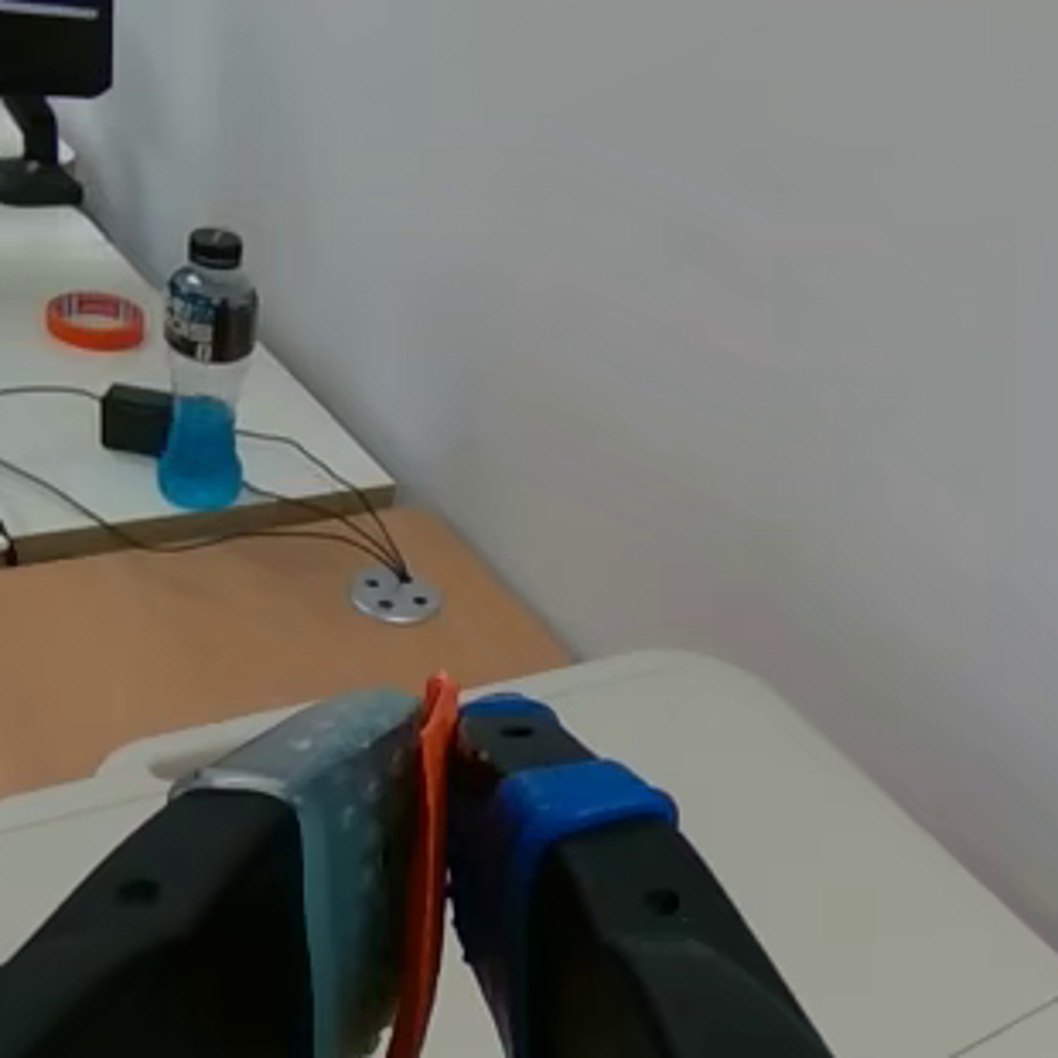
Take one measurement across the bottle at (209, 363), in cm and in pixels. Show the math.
Physical size ≈ 22.2 cm
Endpoints: (202, 507), (216, 231)
Size in pixels = √((216 − 202)² + (507 − 231)²) = 276 px
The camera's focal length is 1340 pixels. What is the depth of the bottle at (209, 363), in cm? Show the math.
Depth = focal length × physical size ÷ size in pixels = 1340 × 22.2 ÷ 276 = 107.8 cm
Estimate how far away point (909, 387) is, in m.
0.753
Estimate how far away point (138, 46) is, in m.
1.443
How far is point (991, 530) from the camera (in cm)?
73.3
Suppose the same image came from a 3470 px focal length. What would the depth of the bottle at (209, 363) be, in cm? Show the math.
Depth = focal length × physical size ÷ size in pixels = 3470 × 22.2 ÷ 276 = 279.1 cm
